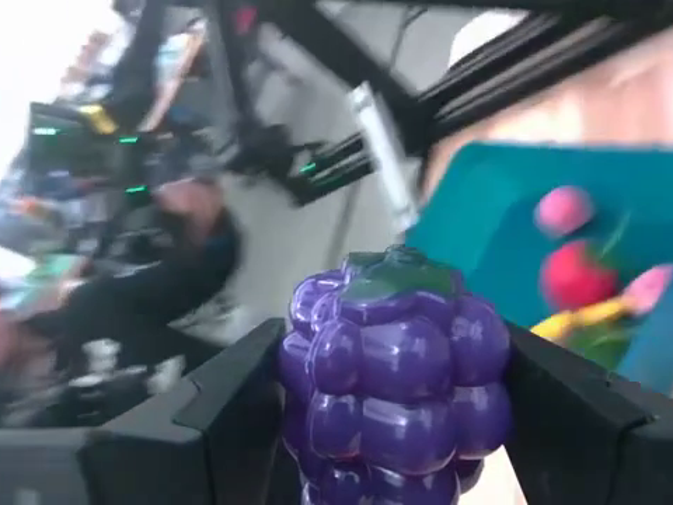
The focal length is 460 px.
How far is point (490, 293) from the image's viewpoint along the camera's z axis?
0.344m

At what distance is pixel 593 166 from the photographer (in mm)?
266

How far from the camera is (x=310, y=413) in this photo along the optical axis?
0.077 meters

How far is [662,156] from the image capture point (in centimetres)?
22.0

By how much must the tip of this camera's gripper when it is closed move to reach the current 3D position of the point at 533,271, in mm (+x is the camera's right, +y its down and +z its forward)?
(130, -6, 215)

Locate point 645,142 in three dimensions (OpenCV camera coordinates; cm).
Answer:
(20.8, -7.4, 30.2)

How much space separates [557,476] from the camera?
0.241 ft

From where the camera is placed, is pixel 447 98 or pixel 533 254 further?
pixel 447 98

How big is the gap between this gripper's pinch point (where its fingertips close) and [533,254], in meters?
0.259

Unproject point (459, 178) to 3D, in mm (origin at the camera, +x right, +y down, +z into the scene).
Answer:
(95, -57, 353)

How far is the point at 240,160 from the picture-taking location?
63.1cm

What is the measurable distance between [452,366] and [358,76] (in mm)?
415

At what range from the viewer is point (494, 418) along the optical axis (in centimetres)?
7.8

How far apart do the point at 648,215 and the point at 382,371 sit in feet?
0.894

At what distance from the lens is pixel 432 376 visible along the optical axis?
0.073 meters

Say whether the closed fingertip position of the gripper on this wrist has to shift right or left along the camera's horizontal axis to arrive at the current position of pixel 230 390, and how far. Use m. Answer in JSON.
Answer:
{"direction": "left", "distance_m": 0.027}

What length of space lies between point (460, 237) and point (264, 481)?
30.0cm

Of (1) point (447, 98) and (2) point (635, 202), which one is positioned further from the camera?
(1) point (447, 98)

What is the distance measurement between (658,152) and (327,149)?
0.479 meters

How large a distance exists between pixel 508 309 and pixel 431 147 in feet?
0.745

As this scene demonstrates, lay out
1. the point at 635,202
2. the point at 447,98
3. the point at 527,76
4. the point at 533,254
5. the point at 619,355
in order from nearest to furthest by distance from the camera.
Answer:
1. the point at 619,355
2. the point at 635,202
3. the point at 533,254
4. the point at 527,76
5. the point at 447,98

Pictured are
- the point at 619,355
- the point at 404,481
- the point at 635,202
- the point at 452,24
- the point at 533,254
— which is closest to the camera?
the point at 404,481

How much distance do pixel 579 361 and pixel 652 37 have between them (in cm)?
36.9

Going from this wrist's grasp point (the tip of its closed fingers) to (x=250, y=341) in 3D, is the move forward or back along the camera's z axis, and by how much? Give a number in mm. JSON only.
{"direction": "back", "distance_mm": 19}

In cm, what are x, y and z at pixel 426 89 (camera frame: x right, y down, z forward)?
(9.7, -17.5, 48.8)

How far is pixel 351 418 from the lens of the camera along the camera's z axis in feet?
0.245

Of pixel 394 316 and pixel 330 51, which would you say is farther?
pixel 330 51
